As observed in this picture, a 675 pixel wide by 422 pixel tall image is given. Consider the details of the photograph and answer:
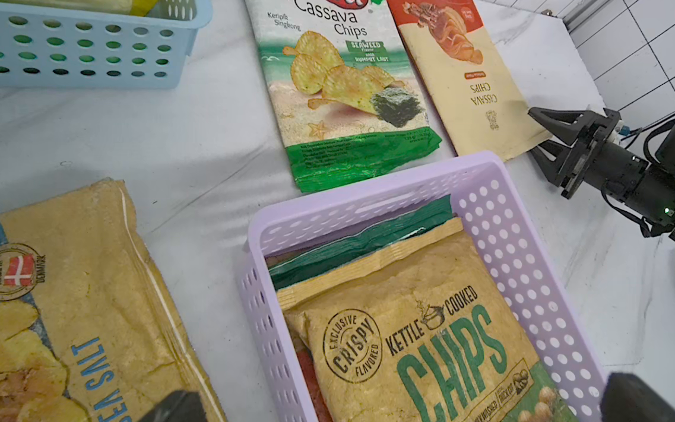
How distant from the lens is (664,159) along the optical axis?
0.39 metres

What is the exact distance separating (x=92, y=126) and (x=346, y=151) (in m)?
0.20

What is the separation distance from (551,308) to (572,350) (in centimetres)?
3.5

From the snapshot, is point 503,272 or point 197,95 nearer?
point 197,95

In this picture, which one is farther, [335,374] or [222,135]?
[222,135]

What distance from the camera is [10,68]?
0.881ft

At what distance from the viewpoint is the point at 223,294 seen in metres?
0.30

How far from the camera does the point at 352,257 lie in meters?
0.33

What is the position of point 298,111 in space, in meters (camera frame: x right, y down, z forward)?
(-0.034, -0.087, 0.372)

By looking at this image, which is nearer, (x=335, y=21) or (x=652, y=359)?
(x=335, y=21)

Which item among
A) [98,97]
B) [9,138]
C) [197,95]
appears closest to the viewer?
[9,138]

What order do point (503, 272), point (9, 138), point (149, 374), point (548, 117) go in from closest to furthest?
point (149, 374) < point (9, 138) < point (503, 272) < point (548, 117)

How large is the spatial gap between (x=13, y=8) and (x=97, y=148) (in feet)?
0.30

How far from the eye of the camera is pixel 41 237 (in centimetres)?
24.9

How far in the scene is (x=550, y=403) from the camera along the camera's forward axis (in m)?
0.34

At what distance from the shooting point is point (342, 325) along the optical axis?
11.20 inches

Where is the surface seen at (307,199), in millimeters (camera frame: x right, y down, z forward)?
(-17, -8, 262)

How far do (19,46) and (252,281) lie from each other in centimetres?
19.0

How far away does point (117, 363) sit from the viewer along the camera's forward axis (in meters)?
0.25

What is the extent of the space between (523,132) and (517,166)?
1.96 inches

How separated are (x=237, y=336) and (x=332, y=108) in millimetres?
209

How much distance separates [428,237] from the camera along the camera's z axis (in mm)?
366

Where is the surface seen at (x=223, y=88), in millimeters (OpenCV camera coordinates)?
(-98, -102, 356)
